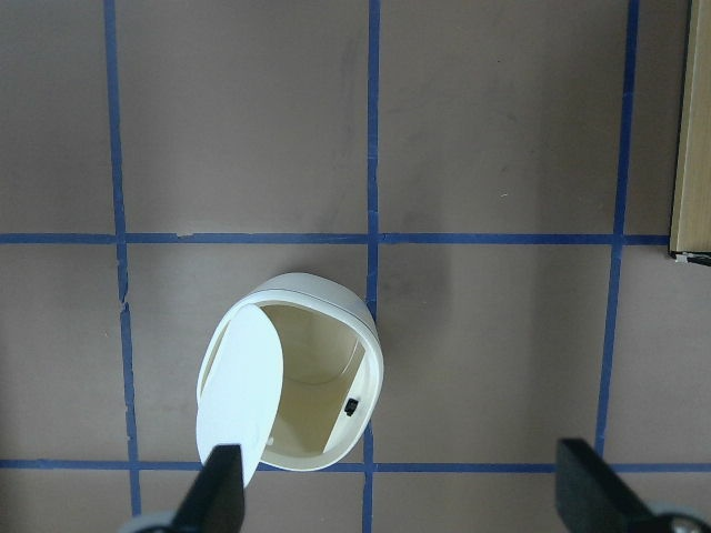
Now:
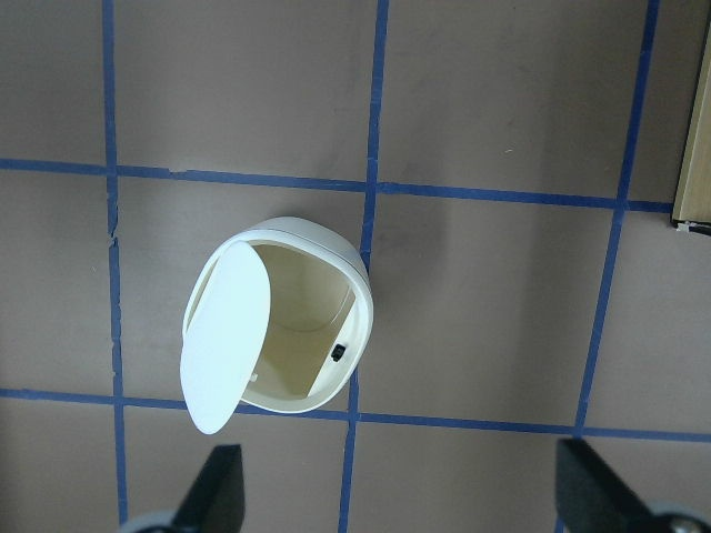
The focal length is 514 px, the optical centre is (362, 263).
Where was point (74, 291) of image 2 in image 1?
[88, 358]
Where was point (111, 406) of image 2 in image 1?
[127, 472]
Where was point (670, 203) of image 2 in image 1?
[666, 235]
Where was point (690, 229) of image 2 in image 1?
[688, 259]
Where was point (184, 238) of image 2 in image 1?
[194, 299]
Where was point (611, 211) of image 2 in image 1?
[609, 247]
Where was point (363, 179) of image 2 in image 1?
[365, 231]
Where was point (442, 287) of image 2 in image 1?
[450, 331]
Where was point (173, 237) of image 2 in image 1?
[183, 299]
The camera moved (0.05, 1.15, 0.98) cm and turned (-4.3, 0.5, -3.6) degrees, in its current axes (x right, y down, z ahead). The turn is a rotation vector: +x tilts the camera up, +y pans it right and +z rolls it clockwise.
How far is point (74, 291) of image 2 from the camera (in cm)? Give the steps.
Same point in image 1: (88, 358)
Lens distortion: small
Without the rotation = (88, 358) rotated by (4.3, -0.5, 3.6) degrees = (81, 302)
Shift in y = 302 - 291 = 11 px
Pixels from centre = 302 - 263 = 39 px
Depth = (focal length × move down - pixels from centre × move ahead) / shift = (514 × 1.15 - 39 × 0.98) / 11 = (591.1 - 38.22) / 11 = 552.88 / 11 = 50.3 cm
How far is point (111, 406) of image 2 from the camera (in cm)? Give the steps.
Same point in image 1: (127, 472)
Lens distortion: small
Without the rotation = (127, 472) rotated by (4.3, -0.5, 3.6) degrees = (117, 414)
Shift in y = 414 - 406 = 8 px, too small to triangulate
Estimated depth ≈ 53.1 cm
